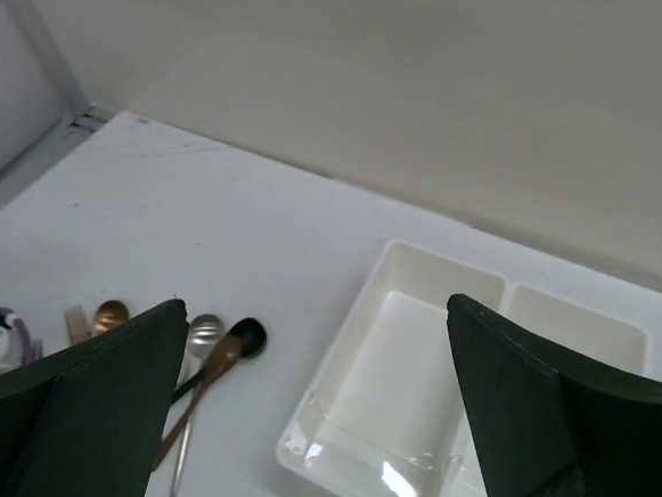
**Question:** Depth to the spot at (32,227), please. Round it.
**Answer:** 66 centimeters

**Question:** How far do you reckon the silver spoon at (202,334) is from the black spoon at (245,335)? Round it.
**Answer:** 5 centimeters

**Question:** Which has the larger distance to the camera, the black spoon at (245,335) or the spot at (377,219)?
**Answer:** the spot at (377,219)

**Question:** Seen from the camera, which is farther off, the spot at (524,230) or the silver spoon at (202,334)?
**Answer:** the spot at (524,230)

**Question:** Quick one: the spot at (135,351) nearer the lens than the spot at (401,135)?
**Answer:** yes

**Question:** Determine the distance from the spot at (524,230) to the spot at (135,351). Round it.
**Answer:** 60 centimeters

**Question:** Estimate depth: the spot at (107,327). Round it.
**Answer:** 54 centimeters

**Question:** Estimate the camera's range to the spot at (609,146). Round it.
**Answer:** 48 centimeters

